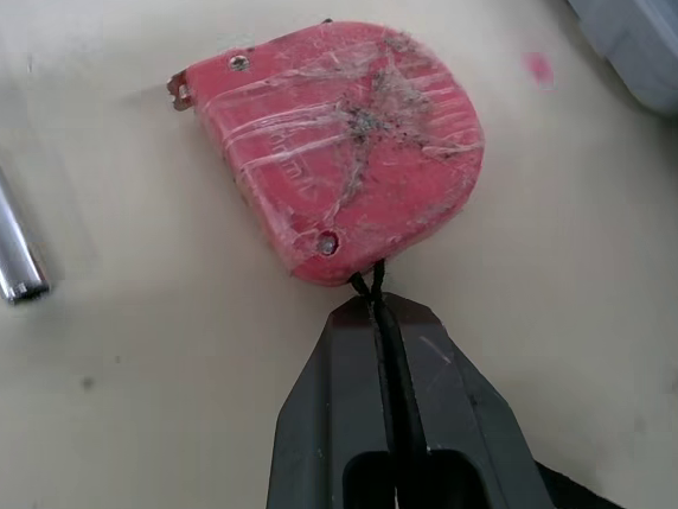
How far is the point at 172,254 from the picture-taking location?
102 millimetres

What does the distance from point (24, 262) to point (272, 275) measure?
50mm

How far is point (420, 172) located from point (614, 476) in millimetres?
74

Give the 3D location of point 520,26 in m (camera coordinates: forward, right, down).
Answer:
(0.136, 0.052, -0.065)

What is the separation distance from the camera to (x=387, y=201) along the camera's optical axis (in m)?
0.096

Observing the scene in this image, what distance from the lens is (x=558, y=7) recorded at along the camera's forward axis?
14.0 cm

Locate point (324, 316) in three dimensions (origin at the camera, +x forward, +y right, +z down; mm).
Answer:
(101, -3, 13)

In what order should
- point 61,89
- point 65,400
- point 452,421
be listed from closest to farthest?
point 452,421 → point 65,400 → point 61,89

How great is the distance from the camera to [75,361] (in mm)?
92

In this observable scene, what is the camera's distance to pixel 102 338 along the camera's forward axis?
9.4 cm

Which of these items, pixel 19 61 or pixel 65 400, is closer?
pixel 65 400

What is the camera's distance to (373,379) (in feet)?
0.221

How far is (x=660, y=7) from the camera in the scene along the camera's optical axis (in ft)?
0.379

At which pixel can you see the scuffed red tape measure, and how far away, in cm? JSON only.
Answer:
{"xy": [343, 141], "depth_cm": 10.0}

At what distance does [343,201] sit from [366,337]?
0.100ft

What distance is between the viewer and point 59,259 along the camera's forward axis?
0.322 feet

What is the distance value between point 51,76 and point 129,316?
0.065 m

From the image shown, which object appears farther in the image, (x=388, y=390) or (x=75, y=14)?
(x=75, y=14)
